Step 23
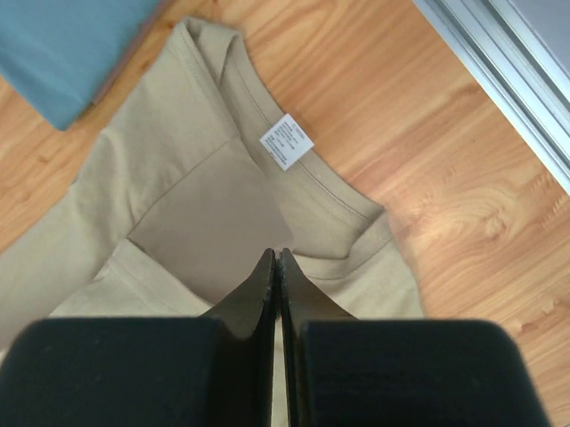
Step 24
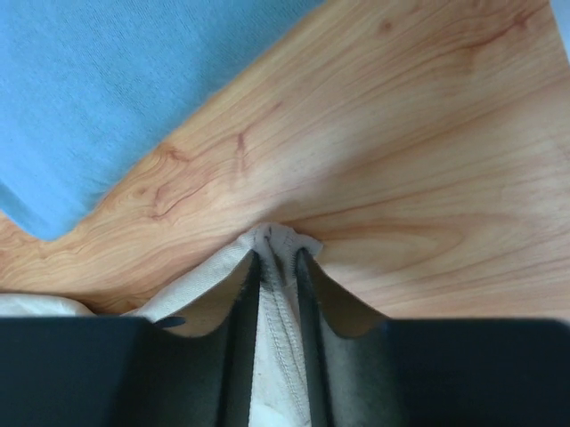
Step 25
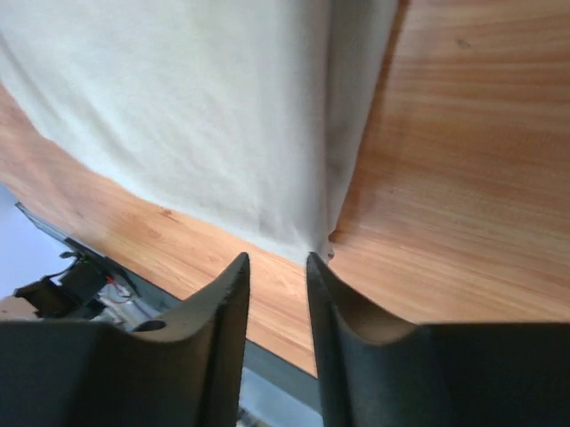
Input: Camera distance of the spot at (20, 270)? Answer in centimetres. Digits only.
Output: 80
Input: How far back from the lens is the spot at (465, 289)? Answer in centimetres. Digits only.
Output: 14
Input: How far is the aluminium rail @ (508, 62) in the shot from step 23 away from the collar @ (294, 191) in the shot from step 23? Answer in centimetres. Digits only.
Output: 18
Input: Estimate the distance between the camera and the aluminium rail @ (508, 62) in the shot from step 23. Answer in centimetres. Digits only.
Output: 24
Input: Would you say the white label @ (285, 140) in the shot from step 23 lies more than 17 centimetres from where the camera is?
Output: Yes.
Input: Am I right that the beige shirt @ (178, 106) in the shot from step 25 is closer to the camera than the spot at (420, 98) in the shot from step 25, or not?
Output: No.
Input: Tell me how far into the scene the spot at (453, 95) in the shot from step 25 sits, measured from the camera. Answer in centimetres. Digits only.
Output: 9
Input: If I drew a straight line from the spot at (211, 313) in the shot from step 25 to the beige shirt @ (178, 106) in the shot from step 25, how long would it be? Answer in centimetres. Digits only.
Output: 9
